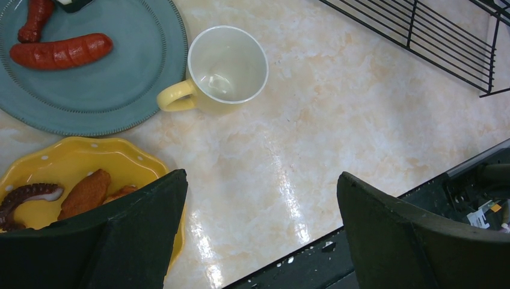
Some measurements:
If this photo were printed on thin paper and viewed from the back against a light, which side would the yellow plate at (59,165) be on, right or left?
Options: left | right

right

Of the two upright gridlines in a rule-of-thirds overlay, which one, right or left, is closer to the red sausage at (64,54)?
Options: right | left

left

